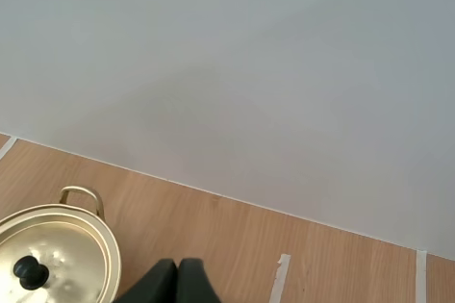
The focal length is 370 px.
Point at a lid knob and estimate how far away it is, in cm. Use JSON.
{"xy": [32, 273], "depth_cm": 35.1}
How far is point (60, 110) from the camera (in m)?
0.494
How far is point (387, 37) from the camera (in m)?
0.280
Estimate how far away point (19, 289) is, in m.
0.363
